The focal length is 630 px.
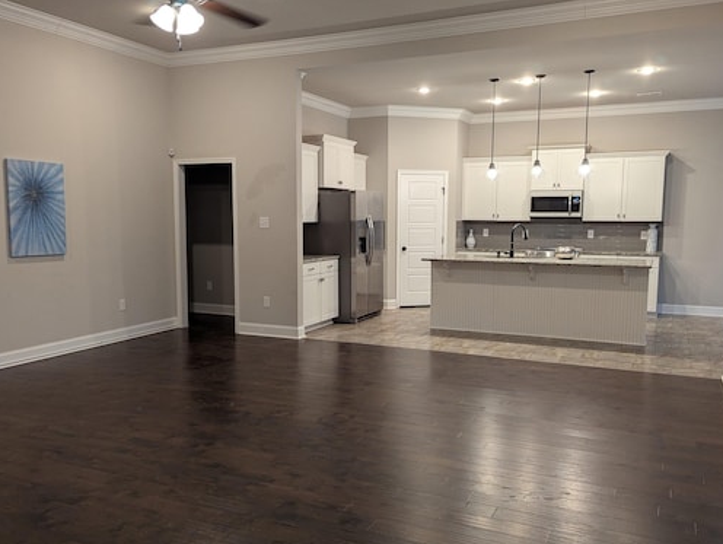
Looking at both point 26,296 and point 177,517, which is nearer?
point 177,517

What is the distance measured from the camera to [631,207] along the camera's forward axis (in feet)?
28.7

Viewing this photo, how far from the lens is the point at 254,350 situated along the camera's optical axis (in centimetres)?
629

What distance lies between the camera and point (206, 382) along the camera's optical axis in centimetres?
503

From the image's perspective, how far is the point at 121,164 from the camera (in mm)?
6766

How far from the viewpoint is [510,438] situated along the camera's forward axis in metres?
3.73

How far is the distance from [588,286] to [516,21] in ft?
8.80

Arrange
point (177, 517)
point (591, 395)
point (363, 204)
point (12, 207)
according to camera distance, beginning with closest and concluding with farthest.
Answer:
point (177, 517), point (591, 395), point (12, 207), point (363, 204)

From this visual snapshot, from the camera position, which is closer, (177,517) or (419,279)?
(177,517)

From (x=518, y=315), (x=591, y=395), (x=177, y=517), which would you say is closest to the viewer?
(x=177, y=517)

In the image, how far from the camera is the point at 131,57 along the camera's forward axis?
6849 millimetres

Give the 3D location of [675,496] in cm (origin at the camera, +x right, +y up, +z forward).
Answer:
(149, -106, 292)

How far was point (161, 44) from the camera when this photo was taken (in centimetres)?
686

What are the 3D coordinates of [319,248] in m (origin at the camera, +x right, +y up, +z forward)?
(-0.52, 0.29, 8.01)

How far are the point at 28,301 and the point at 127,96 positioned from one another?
8.00 ft

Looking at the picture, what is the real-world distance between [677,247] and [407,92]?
431 centimetres

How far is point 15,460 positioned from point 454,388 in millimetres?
2955

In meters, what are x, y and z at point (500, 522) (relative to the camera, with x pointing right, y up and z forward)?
(0.60, -1.09, 2.68)

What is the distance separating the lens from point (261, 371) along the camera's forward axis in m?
5.42

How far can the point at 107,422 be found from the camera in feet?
13.3

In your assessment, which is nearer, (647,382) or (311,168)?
(647,382)

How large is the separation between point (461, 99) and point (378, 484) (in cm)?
667

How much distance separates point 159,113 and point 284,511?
18.6 feet
